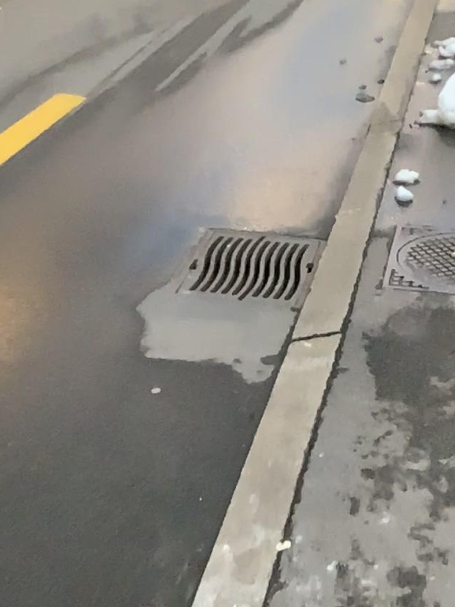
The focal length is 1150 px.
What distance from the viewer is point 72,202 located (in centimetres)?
422

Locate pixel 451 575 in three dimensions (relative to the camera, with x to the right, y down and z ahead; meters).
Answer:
(0.42, 0.51, 2.20)

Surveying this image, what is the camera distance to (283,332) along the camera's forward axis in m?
3.29

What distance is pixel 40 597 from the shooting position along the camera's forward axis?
2.29m

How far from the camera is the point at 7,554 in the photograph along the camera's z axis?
241 cm

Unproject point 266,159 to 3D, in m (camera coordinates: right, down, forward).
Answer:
(0.16, -0.59, 4.67)

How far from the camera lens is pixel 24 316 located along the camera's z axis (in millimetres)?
3386

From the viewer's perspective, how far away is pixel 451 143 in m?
4.60

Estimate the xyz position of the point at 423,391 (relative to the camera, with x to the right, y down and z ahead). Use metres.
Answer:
(0.48, 0.22, 2.83)

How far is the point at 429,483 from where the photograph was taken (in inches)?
97.4

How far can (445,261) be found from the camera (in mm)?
3554

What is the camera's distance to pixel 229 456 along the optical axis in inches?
107
